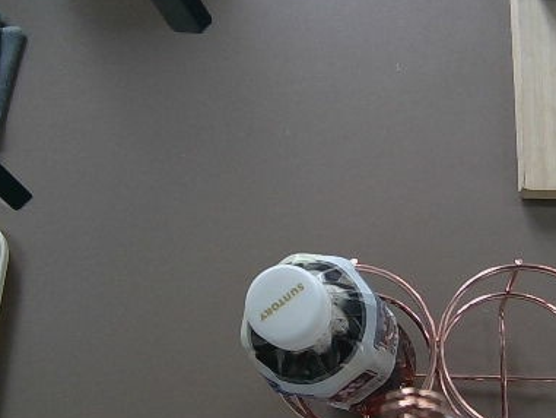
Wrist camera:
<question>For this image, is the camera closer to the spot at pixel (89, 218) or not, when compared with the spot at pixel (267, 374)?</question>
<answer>nope</answer>
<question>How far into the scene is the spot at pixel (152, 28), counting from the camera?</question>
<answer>approx. 23.1 in</answer>
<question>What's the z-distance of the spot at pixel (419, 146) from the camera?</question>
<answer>approx. 19.8 in</answer>
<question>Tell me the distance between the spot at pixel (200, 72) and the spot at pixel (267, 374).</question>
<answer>approx. 12.6 in</answer>
